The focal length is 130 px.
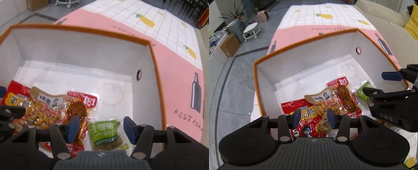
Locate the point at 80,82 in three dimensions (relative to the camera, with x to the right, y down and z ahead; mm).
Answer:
(-55, -6, 283)

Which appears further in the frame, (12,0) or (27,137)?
(12,0)

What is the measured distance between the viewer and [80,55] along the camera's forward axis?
10.48 inches

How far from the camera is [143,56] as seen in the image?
243 millimetres

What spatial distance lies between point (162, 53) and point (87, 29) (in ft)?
0.966

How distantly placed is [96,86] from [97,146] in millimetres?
133

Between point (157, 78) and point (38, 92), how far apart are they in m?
0.218

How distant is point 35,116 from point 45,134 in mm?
136

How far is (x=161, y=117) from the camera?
0.493 feet

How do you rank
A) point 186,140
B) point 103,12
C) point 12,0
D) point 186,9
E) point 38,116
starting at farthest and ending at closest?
point 186,9
point 12,0
point 103,12
point 38,116
point 186,140

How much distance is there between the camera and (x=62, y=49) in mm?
254

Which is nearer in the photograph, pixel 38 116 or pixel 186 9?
pixel 38 116

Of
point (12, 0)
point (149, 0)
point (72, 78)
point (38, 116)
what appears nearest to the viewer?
point (38, 116)

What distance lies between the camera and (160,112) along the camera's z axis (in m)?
0.157

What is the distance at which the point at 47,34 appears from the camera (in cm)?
22.1

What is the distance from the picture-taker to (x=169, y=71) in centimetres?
36.0

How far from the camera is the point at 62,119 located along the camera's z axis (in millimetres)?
221

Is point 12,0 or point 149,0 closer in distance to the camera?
point 12,0

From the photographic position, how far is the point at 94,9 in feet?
1.615

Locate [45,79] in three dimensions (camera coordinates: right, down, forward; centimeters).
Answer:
(-13.5, -1.4, 27.2)

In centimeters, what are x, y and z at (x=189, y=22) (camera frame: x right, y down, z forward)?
(173.9, -129.4, 196.4)

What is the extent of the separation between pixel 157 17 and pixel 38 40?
1.991ft

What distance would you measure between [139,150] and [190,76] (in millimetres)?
419
